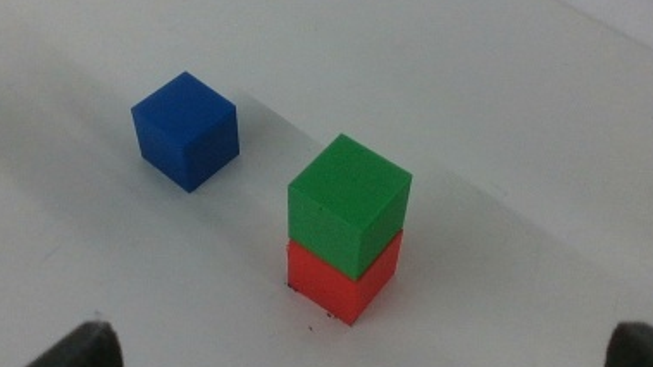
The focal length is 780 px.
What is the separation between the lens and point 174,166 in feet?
1.708

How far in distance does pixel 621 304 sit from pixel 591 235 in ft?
0.177

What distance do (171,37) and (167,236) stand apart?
0.198m

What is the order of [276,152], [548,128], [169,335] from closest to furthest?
[169,335] < [276,152] < [548,128]

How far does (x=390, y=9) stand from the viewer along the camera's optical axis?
675mm

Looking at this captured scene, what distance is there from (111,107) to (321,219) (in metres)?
0.239

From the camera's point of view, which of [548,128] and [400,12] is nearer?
[548,128]

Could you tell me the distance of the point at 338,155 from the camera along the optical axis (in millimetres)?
427

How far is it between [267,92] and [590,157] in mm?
248

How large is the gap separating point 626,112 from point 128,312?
40.7cm

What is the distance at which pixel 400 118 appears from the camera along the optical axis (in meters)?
0.596

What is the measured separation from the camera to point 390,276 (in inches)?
19.52

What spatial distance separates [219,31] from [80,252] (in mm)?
231

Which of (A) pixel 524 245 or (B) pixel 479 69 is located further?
(B) pixel 479 69

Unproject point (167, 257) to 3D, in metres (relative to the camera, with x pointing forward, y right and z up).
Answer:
(0.502, -0.103, -0.048)

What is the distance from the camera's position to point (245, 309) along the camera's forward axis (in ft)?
1.584

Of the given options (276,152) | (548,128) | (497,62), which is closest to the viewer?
(276,152)

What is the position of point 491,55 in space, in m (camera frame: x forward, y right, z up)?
(0.648, 0.137, 0.106)

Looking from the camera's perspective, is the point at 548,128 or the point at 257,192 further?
the point at 548,128

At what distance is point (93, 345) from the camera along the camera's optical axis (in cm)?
10.5

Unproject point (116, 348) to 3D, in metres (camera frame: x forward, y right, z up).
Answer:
(0.114, -0.031, -0.024)

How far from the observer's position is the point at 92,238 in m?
0.507

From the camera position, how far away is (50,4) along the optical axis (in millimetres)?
646
